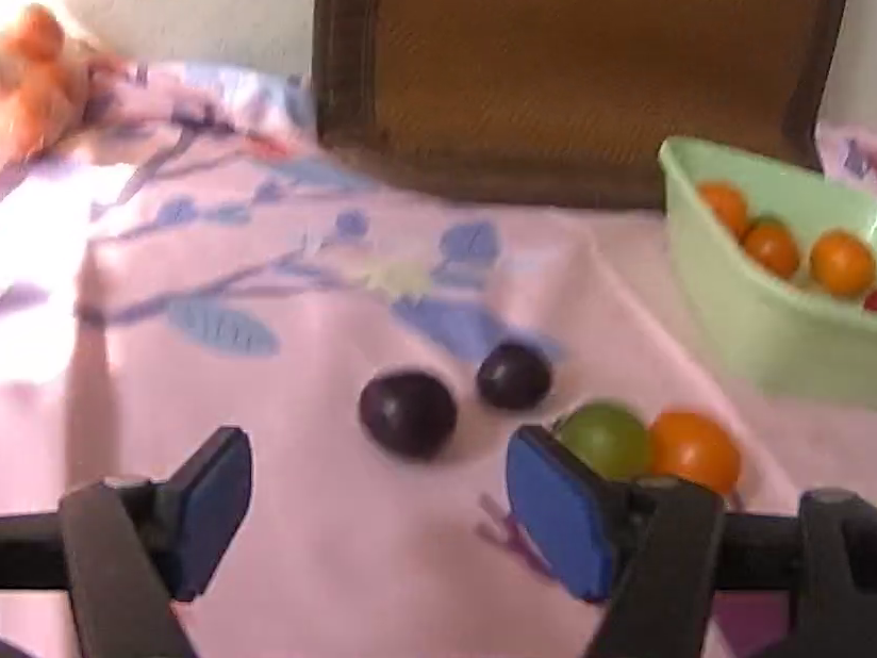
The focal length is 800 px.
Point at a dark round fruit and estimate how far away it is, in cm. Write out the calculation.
Position in the image: (410, 413)
Endpoints: (368, 384), (448, 438)
Size in pixels = √((448 − 368)² + (438 − 384)²) = 97 px
Physical size ≈ 2.9 cm
Depth = focal length × physical size / size in pixels = 800 × 2.9 / 97 = 23.9 cm
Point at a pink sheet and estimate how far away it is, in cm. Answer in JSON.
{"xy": [54, 327], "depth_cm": 23.9}
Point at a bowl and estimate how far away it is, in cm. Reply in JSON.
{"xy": [799, 342], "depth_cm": 28.2}
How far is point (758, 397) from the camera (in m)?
0.298
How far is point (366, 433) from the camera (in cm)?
24.0
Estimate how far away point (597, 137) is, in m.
0.488
